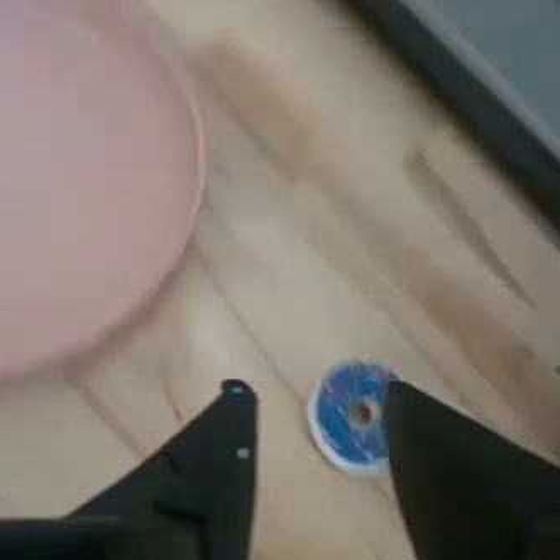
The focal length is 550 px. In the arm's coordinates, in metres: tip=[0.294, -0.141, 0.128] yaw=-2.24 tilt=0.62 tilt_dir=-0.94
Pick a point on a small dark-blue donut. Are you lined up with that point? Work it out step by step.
Small dark-blue donut: at (356, 415)
Going straight down, the gripper lands at: (233, 422)
Offset right in the picture ~ 0.056 m
Offset up in the picture ~ 0.003 m
Picture right, in the arm's axes = (cos(yaw), sin(yaw)) = (cos(-2.24), sin(-2.24)) = (-0.620, -0.784)
Picture up, in the arm's axes = (-sin(yaw), cos(yaw)) = (0.784, -0.620)
Move = offset right * picture right + offset up * picture up = 0.056 * (-0.620, -0.784) + 0.003 * (0.784, -0.620) = (-0.032, -0.046) m
New position = tip + move = (0.294, -0.141) + (-0.032, -0.046) = (0.262, -0.187) m
Length of the move = sqrt((-0.032)**2 + (-0.046)**2) = 0.056 m
Lined up (within 0.02 m)? 0.056 >= 0.02, so no
